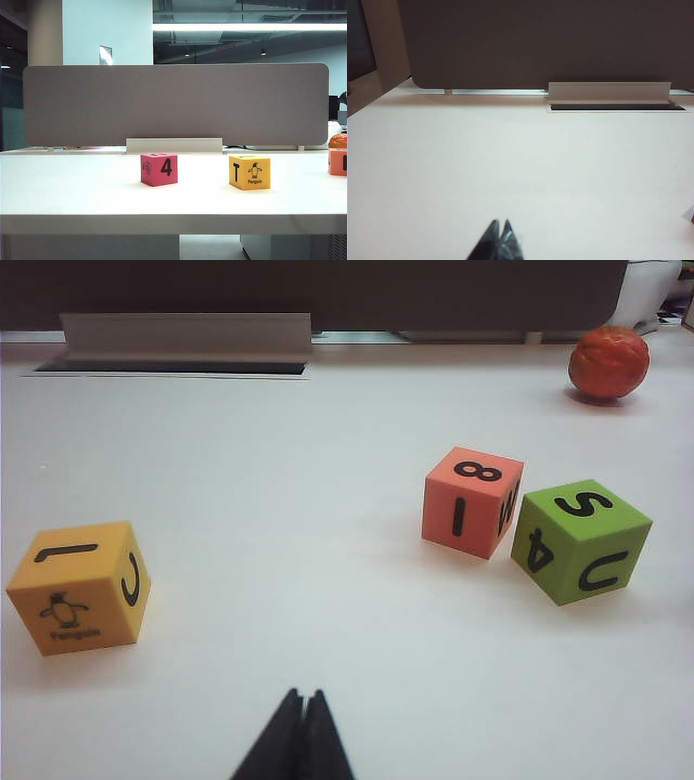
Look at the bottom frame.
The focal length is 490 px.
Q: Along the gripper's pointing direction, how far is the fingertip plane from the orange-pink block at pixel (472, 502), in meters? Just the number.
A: 0.212
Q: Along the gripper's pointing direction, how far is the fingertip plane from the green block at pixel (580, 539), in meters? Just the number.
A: 0.162
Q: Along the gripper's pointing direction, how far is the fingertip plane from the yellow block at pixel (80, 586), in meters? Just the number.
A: 0.130
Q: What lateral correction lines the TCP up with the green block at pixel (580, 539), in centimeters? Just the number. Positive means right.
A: +12.8
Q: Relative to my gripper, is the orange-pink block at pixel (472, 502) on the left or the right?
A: right
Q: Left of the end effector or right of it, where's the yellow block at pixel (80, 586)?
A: left
